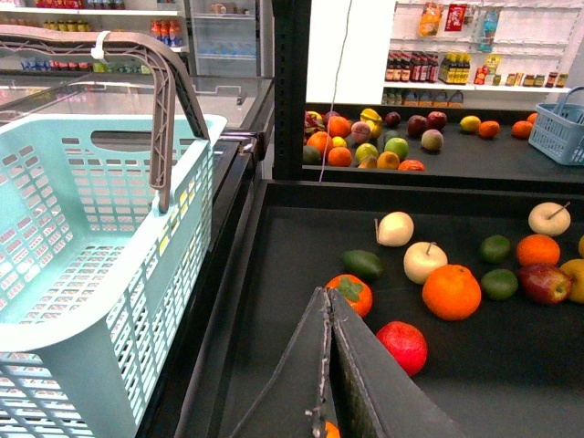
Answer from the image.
- Distance of the pale teal basket located at x=91, y=228 from camera < 0.8 m? Answer yes or no.
- Yes
- Hey, which is nearer the camera, the spot at pixel x=171, y=213 or the spot at pixel x=460, y=402? Reply in plain English.
- The spot at pixel x=171, y=213 is closer.
- Checking: how far is the spot at pixel x=581, y=265 from my camera right now (metres)? Reply in plain English.
- The spot at pixel x=581, y=265 sits about 0.698 m away.
- If I'm looking through this camera, how far away is the spot at pixel x=266, y=286 (metres)? Reply in plain English.
- About 0.716 m from the camera.
- Determine the distance from the spot at pixel x=460, y=402 to the pale teal basket located at x=91, y=228. Answer in metres. Reply in plain English.
- Roughly 0.607 m in a straight line.
- is the spot at pixel x=309, y=358 closer than 0.04 m to the camera
Answer yes or no.
- No
